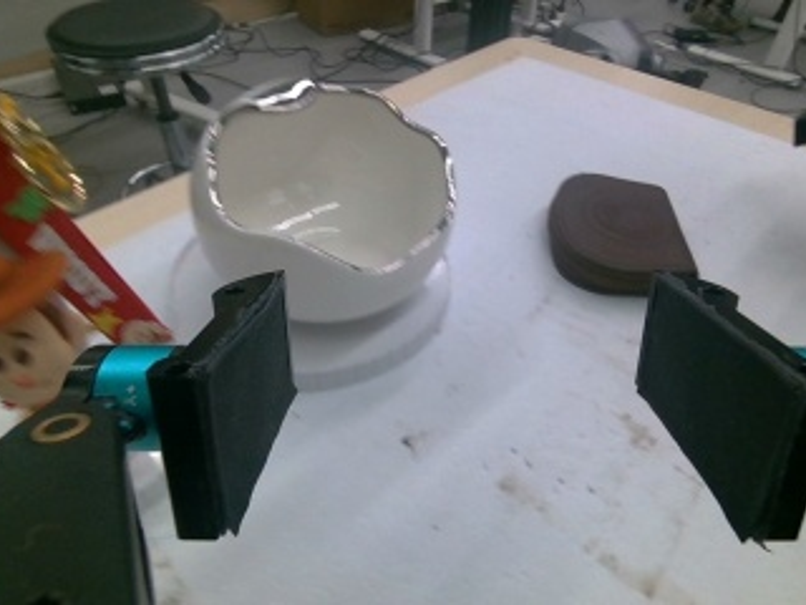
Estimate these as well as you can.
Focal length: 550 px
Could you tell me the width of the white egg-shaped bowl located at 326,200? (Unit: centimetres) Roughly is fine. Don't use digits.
twelve centimetres
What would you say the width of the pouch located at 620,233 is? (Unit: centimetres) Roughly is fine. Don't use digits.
eight centimetres
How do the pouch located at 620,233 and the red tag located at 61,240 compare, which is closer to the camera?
the red tag
